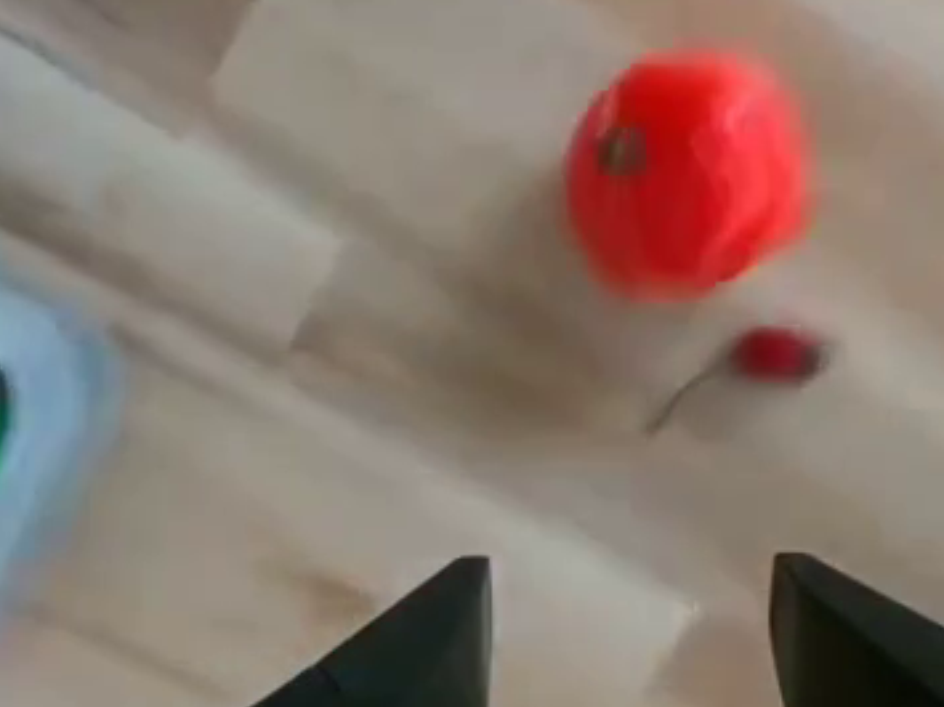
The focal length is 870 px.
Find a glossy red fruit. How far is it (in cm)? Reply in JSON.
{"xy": [690, 160], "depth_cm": 19.3}
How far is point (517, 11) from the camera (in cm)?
23.4
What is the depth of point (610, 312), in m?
0.25
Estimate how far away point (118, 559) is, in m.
0.25
